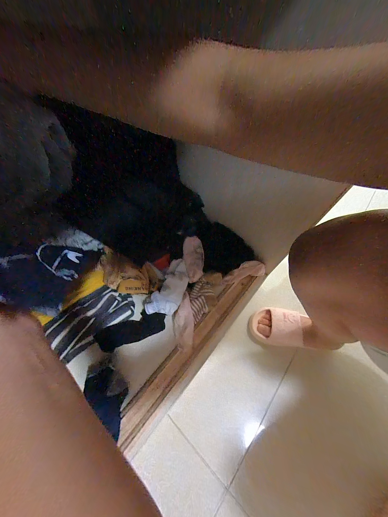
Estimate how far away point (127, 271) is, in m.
0.404
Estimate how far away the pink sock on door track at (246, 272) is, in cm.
48.6
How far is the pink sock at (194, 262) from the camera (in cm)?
48.7
